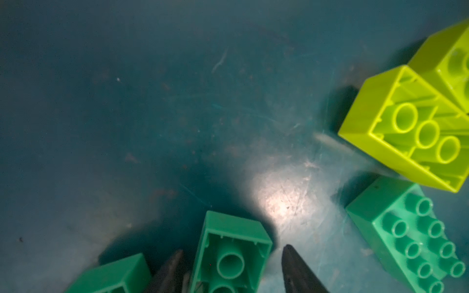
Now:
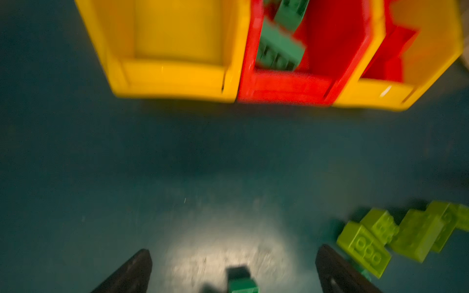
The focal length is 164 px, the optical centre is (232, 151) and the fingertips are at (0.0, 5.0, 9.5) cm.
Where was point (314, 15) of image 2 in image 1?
out of view
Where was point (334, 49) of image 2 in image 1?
out of view
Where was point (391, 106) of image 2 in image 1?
out of view
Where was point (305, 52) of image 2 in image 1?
out of view
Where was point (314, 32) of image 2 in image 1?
out of view
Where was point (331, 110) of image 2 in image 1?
out of view
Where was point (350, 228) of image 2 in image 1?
[375, 85]
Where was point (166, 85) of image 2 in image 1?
out of view
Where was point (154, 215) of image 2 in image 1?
out of view
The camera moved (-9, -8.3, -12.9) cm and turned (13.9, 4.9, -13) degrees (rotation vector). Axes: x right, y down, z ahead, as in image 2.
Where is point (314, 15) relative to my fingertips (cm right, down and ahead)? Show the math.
Match in image 1: out of view, so can't triangulate
Estimated depth ≈ 21.2 cm
Right of the camera ≈ 10.6 cm
Down from the camera ≈ -16.5 cm
From the fingertips = (right, down, depth) - fingertips = (10.6, -16.5, 21.2) - (0.0, 5.0, 9.5) = (10.6, -21.5, 11.7) cm
Would closing now pinch that exact spot? no
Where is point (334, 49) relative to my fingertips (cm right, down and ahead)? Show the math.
Match in image 1: out of view, so can't triangulate
Estimated depth ≈ 18.2 cm
Right of the camera ≈ 11.3 cm
Down from the camera ≈ -10.6 cm
From the fingertips = (right, down, depth) - fingertips = (11.3, -10.6, 18.2) - (0.0, 5.0, 9.5) = (11.3, -15.6, 8.7) cm
Would closing now pinch that exact spot? no
